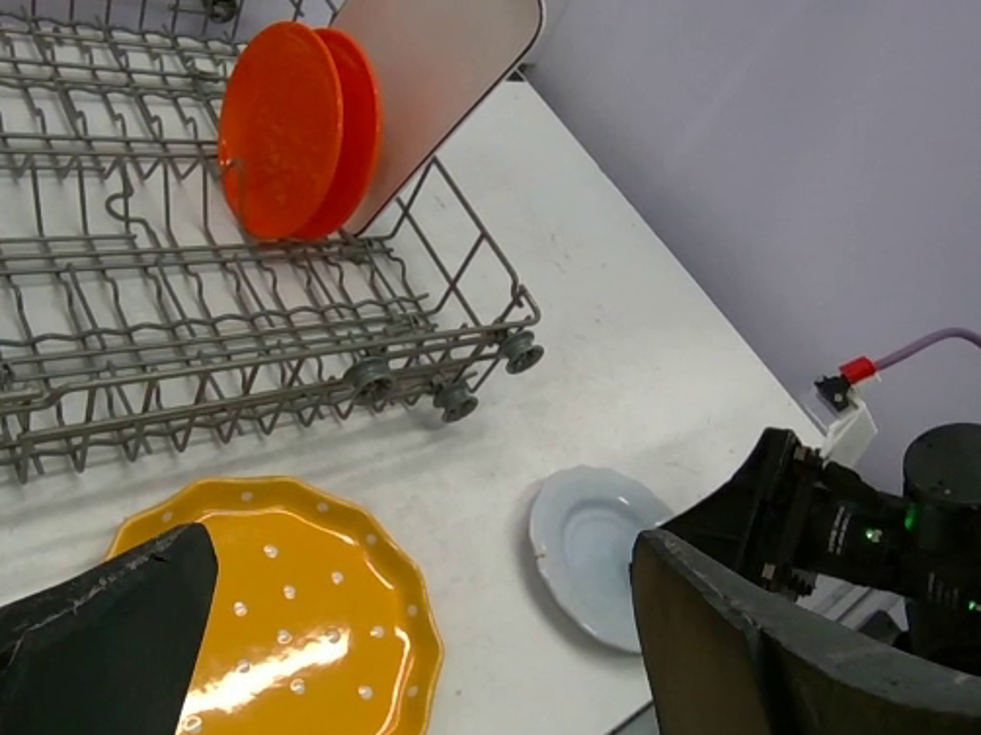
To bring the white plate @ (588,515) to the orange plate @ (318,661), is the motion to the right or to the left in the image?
left

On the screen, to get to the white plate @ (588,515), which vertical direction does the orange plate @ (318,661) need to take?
up

